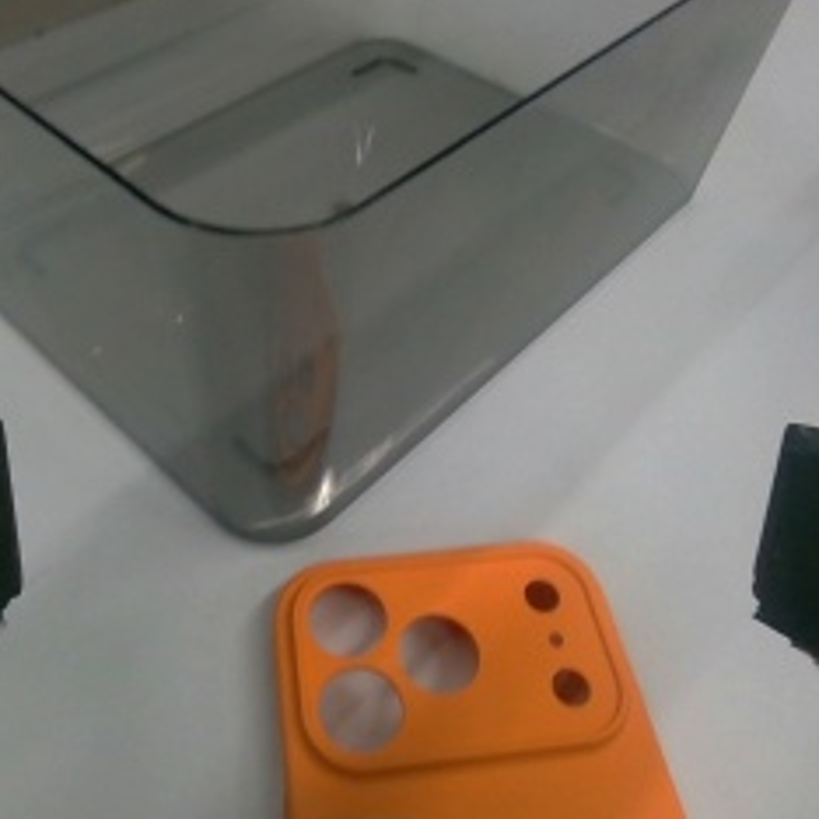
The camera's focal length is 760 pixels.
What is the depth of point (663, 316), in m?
0.237
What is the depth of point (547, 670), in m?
0.155
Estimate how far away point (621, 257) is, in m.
0.248
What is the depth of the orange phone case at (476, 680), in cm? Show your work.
True size ≈ 7.2 cm
Edges: (281, 680), (635, 680)
Size in pixels = 635 - 281 = 354 px
Depth = focal length * true size / size in pixels = 760 * 7.2 / 354 = 15.5 cm
